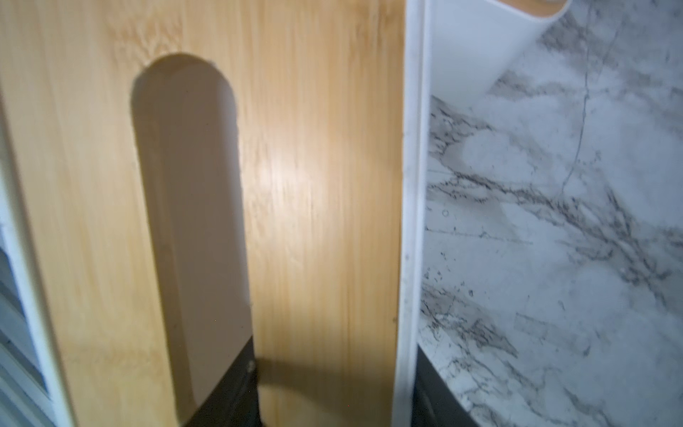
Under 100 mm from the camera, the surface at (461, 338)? Nope.
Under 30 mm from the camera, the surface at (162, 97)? Nope.
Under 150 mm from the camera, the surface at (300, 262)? Yep.
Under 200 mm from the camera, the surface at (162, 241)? Yep.
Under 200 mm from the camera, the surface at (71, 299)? Yep.
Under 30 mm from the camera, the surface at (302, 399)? Nope.
